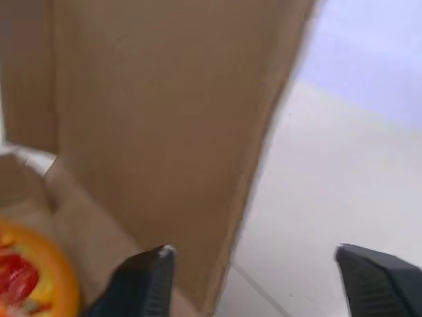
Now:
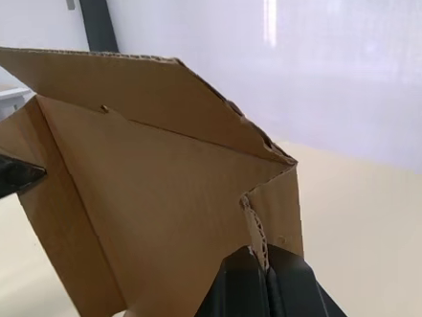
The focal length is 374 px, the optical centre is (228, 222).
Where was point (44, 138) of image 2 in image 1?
out of view
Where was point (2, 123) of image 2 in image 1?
out of view
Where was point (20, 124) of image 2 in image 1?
out of view
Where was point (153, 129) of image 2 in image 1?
out of view
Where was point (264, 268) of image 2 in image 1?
on the gripper
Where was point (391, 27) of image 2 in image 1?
out of view
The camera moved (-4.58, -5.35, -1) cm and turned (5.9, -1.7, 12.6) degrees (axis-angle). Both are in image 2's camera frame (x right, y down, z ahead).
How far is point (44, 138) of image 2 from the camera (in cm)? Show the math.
Same point in image 1: out of view, so can't triangulate
Estimated depth ≈ 22.5 cm
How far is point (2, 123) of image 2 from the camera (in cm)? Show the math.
Same point in image 1: out of view, so can't triangulate
Estimated depth ≈ 21.4 cm
